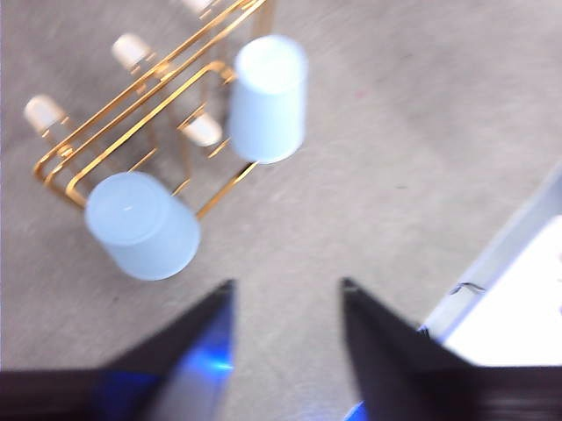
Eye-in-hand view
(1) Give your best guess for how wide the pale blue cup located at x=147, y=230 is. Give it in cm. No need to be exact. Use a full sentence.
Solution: Measured across, the pale blue cup located at x=147, y=230 comes to 6 cm.
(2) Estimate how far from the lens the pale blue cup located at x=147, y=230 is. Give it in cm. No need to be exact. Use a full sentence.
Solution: In this image, the depth of the pale blue cup located at x=147, y=230 is roughly 29 cm.
